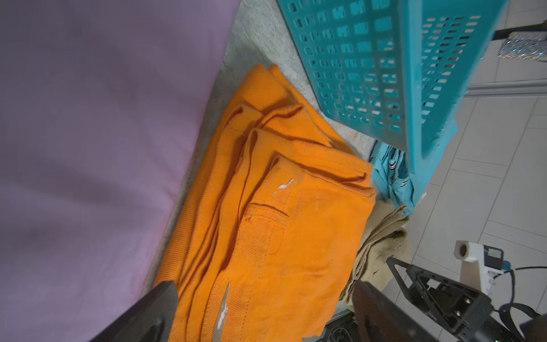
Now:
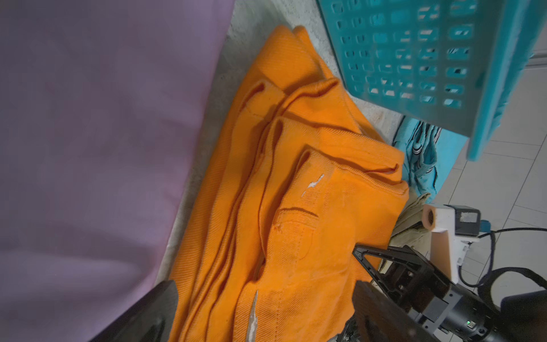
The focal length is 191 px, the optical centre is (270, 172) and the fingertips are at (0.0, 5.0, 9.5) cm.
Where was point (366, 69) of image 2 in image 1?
[334, 98]
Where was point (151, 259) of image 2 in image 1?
[149, 242]
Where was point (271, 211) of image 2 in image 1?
[245, 205]
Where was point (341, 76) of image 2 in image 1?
[317, 101]
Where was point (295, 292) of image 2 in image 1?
[266, 287]
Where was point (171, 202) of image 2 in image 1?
[169, 196]
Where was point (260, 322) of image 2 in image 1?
[230, 311]
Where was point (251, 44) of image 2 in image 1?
[238, 76]
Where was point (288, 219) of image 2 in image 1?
[258, 213]
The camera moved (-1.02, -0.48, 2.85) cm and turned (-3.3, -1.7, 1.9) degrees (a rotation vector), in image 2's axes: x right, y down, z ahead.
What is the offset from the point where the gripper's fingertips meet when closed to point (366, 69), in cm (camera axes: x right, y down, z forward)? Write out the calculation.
In image 1: (334, 98)
Lens distortion: small
Without the rotation = (334, 98) rotated by (3.3, 1.7, -1.9) degrees = (339, 82)
Shift in x = 339 - 366 = -27 px
Pixels from centre = 339 - 270 = 69 px
Depth = (focal length * move right - pixels from centre * move ahead) / shift = (191 * (-1.02) - 69 * 2.85) / (-27) = (-194.82 - 196.65) / (-27) = -391.47 / (-27) = 14.5 cm
Right of the camera ~ 7.3 cm
Down from the camera ~ -7.3 cm
Offset = (right, down, depth) - fingertips = (7.3, -7.3, 14.5) - (0.0, 5.0, 9.5) = (7.3, -12.3, 5.0) cm
Is that point where the fingertips would close? no
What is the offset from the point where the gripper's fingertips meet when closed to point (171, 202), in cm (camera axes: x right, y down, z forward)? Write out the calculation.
In image 1: (169, 196)
Lens distortion: small
Without the rotation = (169, 196) rotated by (3.3, 1.7, -1.9) degrees = (177, 188)
Shift in y = 188 - 202 = -14 px
Pixels from centre = 188 - 172 = 16 px
Depth = (focal length * move down - pixels from centre * move ahead) / shift = (191 * (-0.48) - 16 * 2.85) / (-14) = (-91.68 - 45.6) / (-14) = -137.28 / (-14) = 9.8 cm
Right of the camera ~ -5.0 cm
Down from the camera ~ 1.4 cm
Offset = (right, down, depth) - fingertips = (-5.0, 1.4, 9.8) - (0.0, 5.0, 9.5) = (-5.0, -3.6, 0.3) cm
Is that point where the fingertips would close? no
